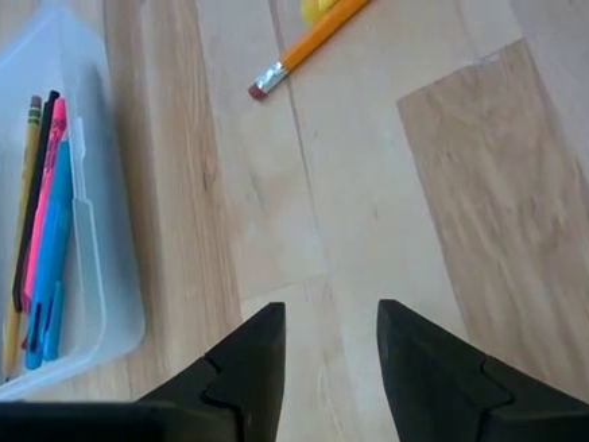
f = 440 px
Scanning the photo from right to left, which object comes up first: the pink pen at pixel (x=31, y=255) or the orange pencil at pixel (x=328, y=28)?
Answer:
The orange pencil.
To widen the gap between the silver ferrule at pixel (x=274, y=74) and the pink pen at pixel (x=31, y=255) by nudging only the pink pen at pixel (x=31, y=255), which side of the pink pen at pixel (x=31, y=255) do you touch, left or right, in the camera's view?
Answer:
Right.
